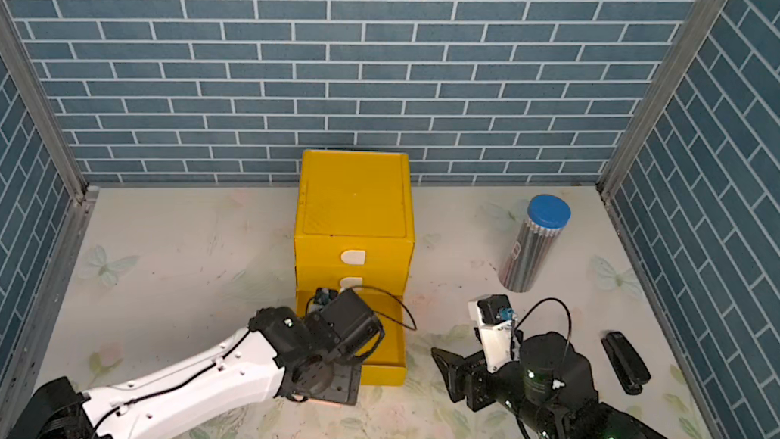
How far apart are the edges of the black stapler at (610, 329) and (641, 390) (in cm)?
10.9
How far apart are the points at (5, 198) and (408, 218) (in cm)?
71.1
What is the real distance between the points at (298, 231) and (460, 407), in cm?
39.6
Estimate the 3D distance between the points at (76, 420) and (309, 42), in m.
0.757
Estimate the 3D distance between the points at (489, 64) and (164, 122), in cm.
64.7
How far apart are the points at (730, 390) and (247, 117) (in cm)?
98.6
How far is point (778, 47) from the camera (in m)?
0.814
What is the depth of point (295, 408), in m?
0.916
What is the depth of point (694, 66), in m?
1.002
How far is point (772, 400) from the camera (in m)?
0.826
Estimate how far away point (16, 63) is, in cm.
100.5
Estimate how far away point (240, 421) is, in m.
0.897
